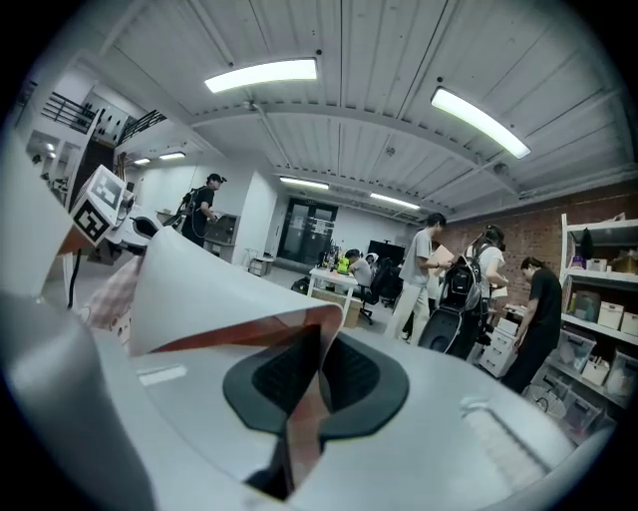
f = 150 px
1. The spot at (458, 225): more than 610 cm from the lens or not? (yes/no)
No
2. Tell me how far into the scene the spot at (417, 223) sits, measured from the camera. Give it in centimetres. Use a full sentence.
Relative to the camera, the spot at (417, 223) sits at a depth of 425.7 cm.
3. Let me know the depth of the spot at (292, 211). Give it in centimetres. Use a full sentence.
The spot at (292, 211) sits 471.5 cm from the camera.
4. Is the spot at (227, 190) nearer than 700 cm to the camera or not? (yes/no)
Yes
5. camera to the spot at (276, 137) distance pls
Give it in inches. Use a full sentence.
Relative to the camera, the spot at (276, 137) sits at a depth of 90.0 in.
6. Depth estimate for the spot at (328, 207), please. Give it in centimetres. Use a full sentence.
The z-distance from the camera to the spot at (328, 207) is 460.1 cm.
